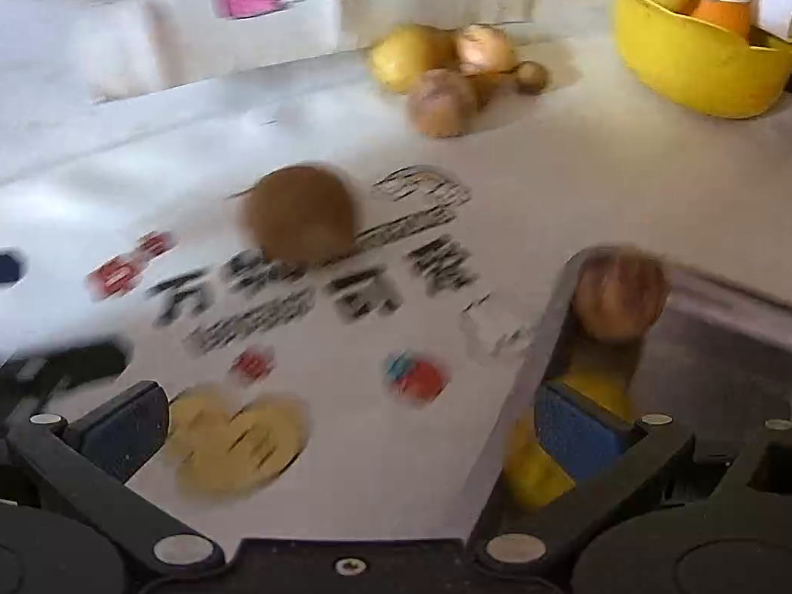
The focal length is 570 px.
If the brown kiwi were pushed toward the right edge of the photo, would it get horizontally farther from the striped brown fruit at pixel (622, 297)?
no
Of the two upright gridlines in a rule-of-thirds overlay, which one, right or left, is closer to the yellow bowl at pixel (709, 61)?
right
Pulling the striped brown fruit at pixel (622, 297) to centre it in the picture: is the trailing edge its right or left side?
right
